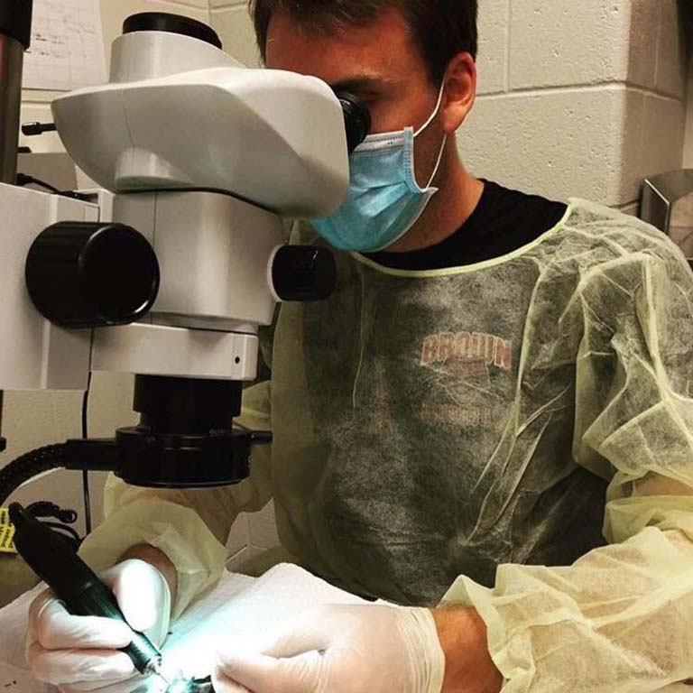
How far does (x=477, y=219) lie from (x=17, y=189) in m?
0.71

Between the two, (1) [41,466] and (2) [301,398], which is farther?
(2) [301,398]

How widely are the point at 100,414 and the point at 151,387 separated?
96cm

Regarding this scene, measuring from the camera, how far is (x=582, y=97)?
51.9 inches

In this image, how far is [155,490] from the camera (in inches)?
40.9

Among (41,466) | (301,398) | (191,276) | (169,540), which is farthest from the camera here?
(301,398)

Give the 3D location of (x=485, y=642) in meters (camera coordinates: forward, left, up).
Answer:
(0.75, -0.14, -0.29)

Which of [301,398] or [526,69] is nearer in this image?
[301,398]

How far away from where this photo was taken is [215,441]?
632 millimetres

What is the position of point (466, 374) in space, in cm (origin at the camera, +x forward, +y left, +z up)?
(104, -16, -4)

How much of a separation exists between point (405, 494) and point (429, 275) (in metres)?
0.31

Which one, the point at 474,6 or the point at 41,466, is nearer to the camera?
the point at 41,466

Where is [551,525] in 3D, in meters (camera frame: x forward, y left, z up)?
(1.07, -0.29, -0.25)

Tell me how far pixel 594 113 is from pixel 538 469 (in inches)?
25.5

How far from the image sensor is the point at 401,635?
73 cm

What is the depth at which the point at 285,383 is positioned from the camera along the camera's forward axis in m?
1.17

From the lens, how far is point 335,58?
948 mm

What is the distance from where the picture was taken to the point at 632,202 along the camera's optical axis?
1358mm

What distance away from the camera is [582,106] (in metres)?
1.32

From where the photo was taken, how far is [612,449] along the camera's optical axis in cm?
93

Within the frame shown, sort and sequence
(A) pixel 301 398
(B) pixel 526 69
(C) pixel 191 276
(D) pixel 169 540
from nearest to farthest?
(C) pixel 191 276 → (D) pixel 169 540 → (A) pixel 301 398 → (B) pixel 526 69

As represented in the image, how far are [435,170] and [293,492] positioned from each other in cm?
53

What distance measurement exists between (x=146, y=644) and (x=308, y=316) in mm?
564
